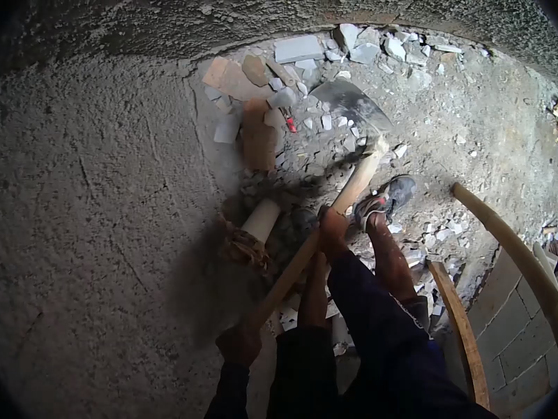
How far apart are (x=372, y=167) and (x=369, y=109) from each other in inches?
6.26

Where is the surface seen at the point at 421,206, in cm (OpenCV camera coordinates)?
(53.9, -0.9, 68.6)

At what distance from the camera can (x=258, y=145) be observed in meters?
0.73

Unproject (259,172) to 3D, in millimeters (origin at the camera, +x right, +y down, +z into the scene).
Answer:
(-77, -144, 820)

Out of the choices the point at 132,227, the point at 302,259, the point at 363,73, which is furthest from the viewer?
the point at 363,73

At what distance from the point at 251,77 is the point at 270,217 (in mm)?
457

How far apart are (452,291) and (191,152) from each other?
1109mm

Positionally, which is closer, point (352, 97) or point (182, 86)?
point (352, 97)

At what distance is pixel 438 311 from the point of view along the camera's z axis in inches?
38.28

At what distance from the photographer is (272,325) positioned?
1.16m

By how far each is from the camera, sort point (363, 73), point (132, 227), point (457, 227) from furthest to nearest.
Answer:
point (457, 227) > point (363, 73) > point (132, 227)

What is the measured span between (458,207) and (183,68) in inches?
44.45

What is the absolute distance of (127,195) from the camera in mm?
353

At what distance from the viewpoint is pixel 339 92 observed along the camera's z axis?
47.8cm

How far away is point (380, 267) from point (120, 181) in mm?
673

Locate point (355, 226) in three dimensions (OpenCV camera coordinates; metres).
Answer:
(0.312, 0.070, 0.836)

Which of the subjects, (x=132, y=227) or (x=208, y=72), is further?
(x=208, y=72)

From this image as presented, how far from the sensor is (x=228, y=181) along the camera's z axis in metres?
0.79

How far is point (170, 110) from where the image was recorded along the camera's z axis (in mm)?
485

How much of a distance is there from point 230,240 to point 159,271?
0.21 meters

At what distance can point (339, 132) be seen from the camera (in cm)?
60.1

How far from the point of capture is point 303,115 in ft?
1.92

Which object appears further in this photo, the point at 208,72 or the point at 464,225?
the point at 464,225
